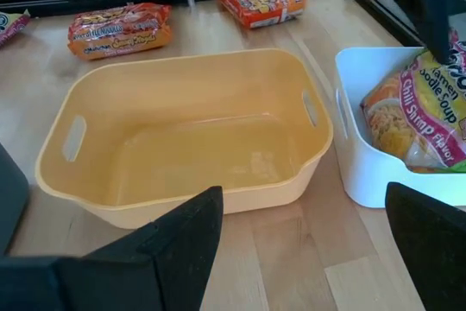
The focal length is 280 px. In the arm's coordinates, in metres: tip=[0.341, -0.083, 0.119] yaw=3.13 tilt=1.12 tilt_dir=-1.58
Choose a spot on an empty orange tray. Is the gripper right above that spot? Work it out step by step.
Empty orange tray: pixel (190, 148)
Where the gripper would land: (289, 305)
Gap right in the image: about -0.100 m
Gap up in the image: about 0.147 m
Image right, in the arm's axes = (cos(yaw), sin(yaw)) = (cos(3.13), sin(3.13)) = (-1.000, 0.012)
Image up, in the arm's axes = (-sin(yaw), cos(yaw)) = (-0.012, -1.000)
Move = gap right * image right + gap up * image up = -0.100 * (-1.000, 0.012) + 0.147 * (-0.012, -1.000) = (0.098, -0.148) m
Target = tip + move = (0.341, -0.083) + (0.098, -0.148) = (0.439, -0.231) m
Distance to move = sqrt(0.098^2 + (-0.148)^2) = 0.178 m
Lined up (within 0.02 m)? 0.178 >= 0.02, so no
